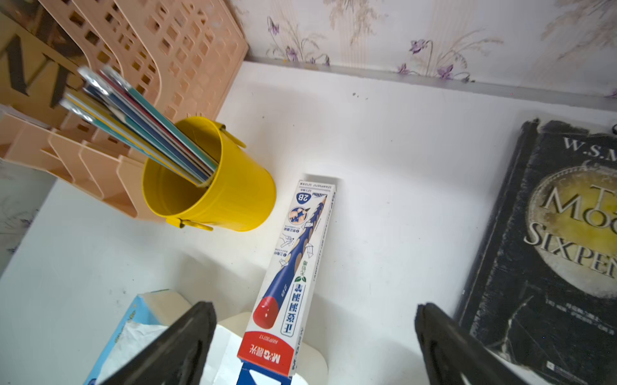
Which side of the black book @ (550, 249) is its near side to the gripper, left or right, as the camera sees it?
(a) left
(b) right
a
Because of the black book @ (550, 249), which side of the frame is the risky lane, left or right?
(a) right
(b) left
a
